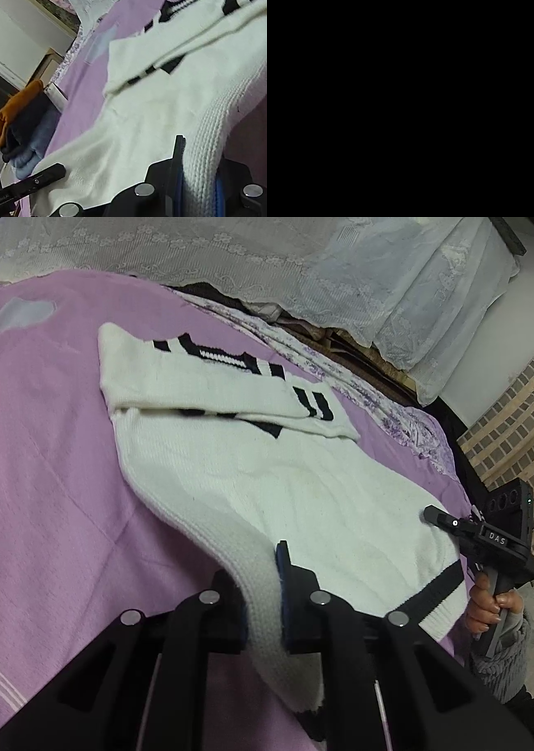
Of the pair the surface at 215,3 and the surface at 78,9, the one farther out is the surface at 78,9.
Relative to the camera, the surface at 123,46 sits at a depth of 49 centimetres.
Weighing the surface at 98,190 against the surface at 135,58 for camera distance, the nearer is the surface at 98,190.
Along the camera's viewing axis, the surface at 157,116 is 27 centimetres out.
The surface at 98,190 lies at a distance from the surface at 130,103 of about 14 centimetres.
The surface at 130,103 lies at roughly 36 centimetres from the camera.
